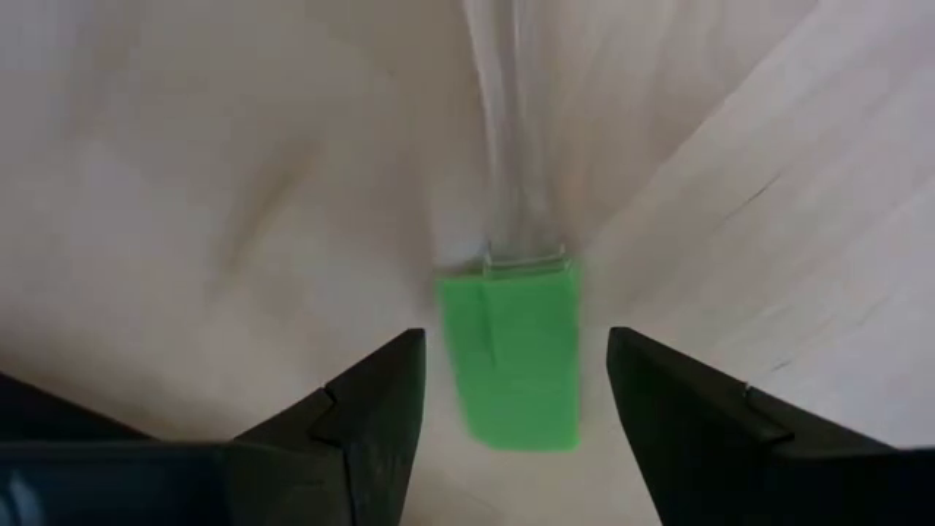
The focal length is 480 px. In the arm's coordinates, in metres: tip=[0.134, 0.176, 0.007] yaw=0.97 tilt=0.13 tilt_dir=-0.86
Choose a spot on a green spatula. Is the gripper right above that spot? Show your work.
Green spatula: at (512, 301)
Going straight down, the gripper lands at: (511, 297)
Gap right in the image ≈ 0.000 m
Gap up in the image ≈ -0.002 m
Image right, in the arm's axes = (cos(yaw), sin(yaw)) = (cos(0.97), sin(0.97)) = (0.565, 0.825)
Image up, in the arm's axes = (-sin(yaw), cos(yaw)) = (-0.825, 0.565)
Move = gap right · image right + gap up · image up = 0.000 · (0.565, 0.825) + (-0.002) · (-0.825, 0.565) = (0.002, -0.001) m
New position = tip + move = (0.134, 0.176) + (0.002, -0.001) = (0.136, 0.175) m
Length of the move = √(0.002² + (-0.001)²) = 0.002 m
Lined up (within 0.02 m)? 0.002 < 0.02, so yes
